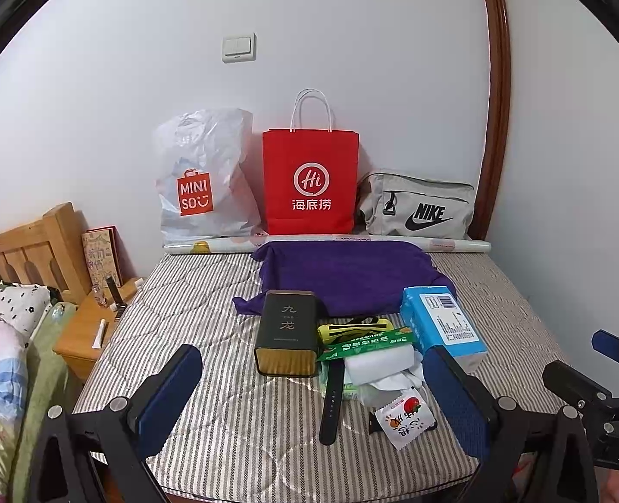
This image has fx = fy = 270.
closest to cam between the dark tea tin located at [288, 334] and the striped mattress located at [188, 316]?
The dark tea tin, it seems.
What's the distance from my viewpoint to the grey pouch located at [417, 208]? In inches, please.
25.3 inches.
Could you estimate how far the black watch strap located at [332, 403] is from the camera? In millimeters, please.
283 millimeters from the camera.
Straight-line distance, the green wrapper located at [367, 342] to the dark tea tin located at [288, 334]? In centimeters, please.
Roughly 10.1 centimeters.
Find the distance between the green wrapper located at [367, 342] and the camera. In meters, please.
0.309 meters.
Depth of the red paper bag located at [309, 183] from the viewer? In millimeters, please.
Around 628 millimeters.
